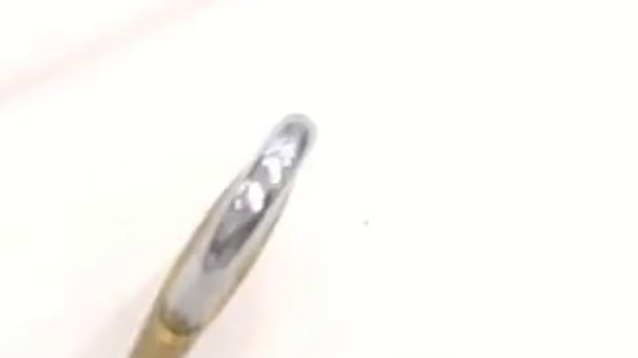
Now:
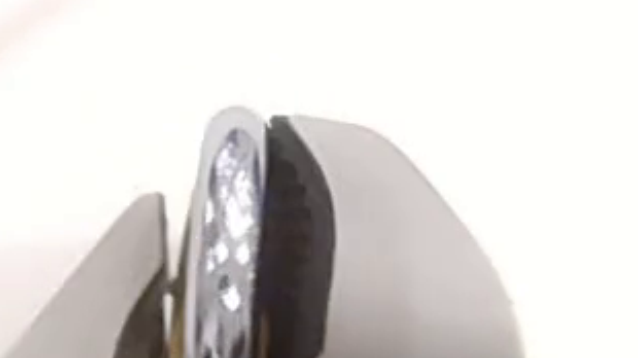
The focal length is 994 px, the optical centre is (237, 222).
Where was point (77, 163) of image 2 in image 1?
[115, 152]
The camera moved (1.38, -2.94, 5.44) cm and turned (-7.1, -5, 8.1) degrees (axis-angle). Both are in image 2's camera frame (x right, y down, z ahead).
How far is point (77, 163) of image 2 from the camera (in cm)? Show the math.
In image 1: (115, 152)
Lens distortion: small
With the camera's turn undone = (115, 152) rotated by (7.1, 5, -8.1) degrees = (183, 40)
Disparity in y = 40 - 163 = -123 px
Pixels from centre = 40 - 222 = -182 px
Depth = (focal length · move down - pixels from centre · move ahead) / disparity = (994 · (-2.94) - (-182) · 5.44) / (-123) = (-2922.36 - (-990.08)) / (-123) = -1932.28 / (-123) = 15.7 cm
